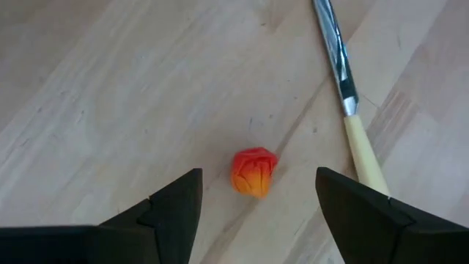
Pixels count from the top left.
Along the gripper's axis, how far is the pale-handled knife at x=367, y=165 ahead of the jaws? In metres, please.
About 0.046 metres, forward only.
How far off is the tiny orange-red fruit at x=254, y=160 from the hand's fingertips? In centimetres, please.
2.6 centimetres in a straight line.
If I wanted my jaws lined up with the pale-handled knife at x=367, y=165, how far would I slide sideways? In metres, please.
I'd say 0.078 metres right.
